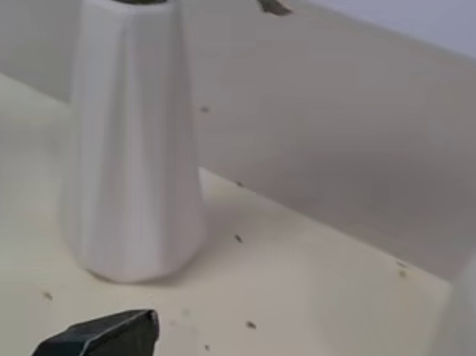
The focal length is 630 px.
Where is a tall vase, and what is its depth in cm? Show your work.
Position in the image: (132, 208)
Edges: (71, 138), (193, 125)
Span in pixels = √((193 - 71)² + (138 - 125)²) = 123 px
Actual span ≈ 6.0 cm
Distance = focal length · actual span / span in pixels = 630 · 6.0 / 123 = 30.7 cm
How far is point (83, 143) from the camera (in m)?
0.31
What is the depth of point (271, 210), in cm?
43.6
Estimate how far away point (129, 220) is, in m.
0.33
